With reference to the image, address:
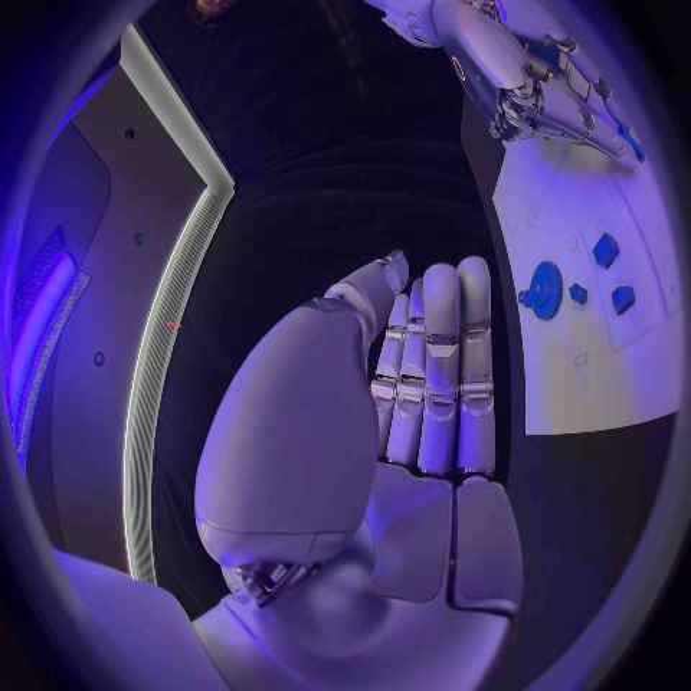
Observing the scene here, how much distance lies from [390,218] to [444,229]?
239mm

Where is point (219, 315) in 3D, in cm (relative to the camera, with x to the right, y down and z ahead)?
(-85.4, -15.9, 112.9)

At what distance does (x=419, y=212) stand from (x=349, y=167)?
528 mm

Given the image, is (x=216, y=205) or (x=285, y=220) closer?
(x=285, y=220)

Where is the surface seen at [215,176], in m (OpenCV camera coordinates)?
(-1.249, -1.275, 1.319)

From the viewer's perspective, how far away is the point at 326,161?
107.1 cm

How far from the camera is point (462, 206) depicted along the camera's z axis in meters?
0.689

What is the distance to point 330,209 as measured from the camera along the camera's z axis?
0.939 metres

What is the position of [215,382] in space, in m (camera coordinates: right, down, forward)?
(-0.826, 0.181, 1.044)

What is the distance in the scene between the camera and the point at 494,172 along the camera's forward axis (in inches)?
11.11

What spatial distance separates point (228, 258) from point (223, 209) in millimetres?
645

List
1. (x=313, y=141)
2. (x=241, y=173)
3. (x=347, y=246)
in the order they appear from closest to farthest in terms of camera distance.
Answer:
1. (x=347, y=246)
2. (x=313, y=141)
3. (x=241, y=173)

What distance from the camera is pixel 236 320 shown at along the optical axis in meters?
1.049

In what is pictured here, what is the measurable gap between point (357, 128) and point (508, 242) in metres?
1.225

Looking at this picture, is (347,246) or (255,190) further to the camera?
(255,190)

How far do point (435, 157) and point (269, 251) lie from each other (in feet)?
3.350

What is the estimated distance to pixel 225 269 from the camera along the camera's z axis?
47.80 inches

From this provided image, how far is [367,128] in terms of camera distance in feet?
3.117

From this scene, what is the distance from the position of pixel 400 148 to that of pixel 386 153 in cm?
8.7

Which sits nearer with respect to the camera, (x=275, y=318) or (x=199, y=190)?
(x=275, y=318)

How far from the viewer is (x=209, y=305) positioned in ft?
3.952

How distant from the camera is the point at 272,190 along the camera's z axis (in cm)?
122.0

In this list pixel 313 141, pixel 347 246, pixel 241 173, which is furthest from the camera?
pixel 241 173
